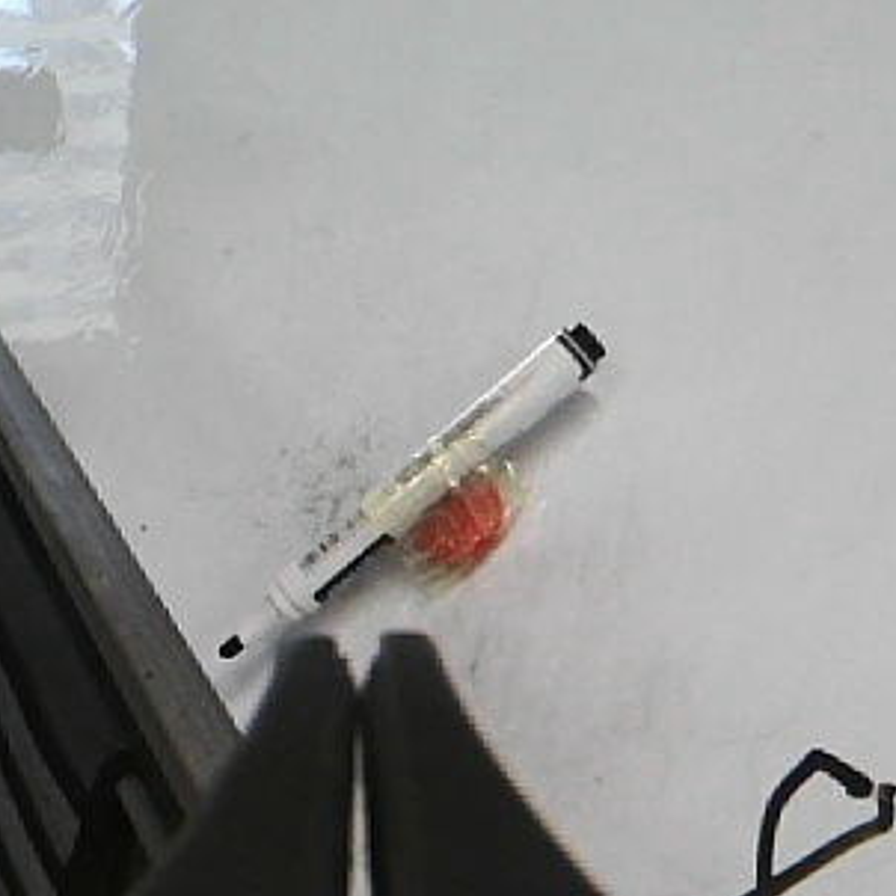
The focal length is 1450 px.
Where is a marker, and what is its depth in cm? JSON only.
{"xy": [529, 390], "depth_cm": 42.9}
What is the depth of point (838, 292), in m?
0.398
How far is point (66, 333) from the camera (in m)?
0.572
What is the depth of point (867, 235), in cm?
40.5
